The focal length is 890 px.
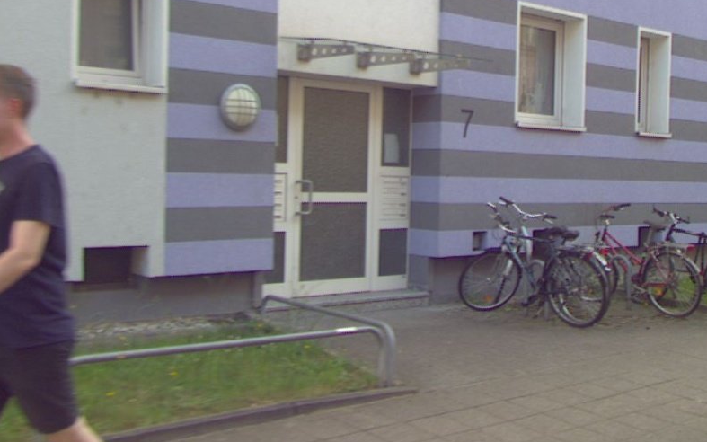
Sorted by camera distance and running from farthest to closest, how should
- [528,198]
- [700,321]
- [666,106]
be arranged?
[666,106] > [528,198] > [700,321]

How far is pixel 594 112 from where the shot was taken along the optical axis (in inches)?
430

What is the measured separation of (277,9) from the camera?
26.2 feet

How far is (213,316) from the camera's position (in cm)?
777

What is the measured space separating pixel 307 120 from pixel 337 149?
1.50 ft

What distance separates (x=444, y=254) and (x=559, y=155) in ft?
6.56

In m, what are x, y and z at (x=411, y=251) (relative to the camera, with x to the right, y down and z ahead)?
(0.65, 0.32, 9.78)

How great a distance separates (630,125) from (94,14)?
276 inches

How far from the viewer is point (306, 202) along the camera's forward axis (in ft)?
29.2

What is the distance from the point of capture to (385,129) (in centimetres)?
946

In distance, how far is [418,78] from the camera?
30.2 ft

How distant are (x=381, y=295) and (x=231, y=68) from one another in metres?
2.79

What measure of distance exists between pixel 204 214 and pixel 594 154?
544 centimetres

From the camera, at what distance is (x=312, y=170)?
8.91m

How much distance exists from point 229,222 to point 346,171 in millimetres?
1722

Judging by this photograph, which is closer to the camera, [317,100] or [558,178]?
[317,100]

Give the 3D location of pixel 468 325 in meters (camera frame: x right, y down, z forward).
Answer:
(1.05, 0.91, 8.15)

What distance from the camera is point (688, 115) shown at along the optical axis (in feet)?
40.3

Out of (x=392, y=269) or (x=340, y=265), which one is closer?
(x=340, y=265)

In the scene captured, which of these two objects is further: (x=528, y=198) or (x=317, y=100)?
(x=528, y=198)

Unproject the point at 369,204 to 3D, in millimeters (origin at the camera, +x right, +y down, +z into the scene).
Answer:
(179, -170, 9394)

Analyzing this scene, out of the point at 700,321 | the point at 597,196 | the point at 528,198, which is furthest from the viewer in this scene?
the point at 597,196

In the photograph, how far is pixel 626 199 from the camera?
1005 cm
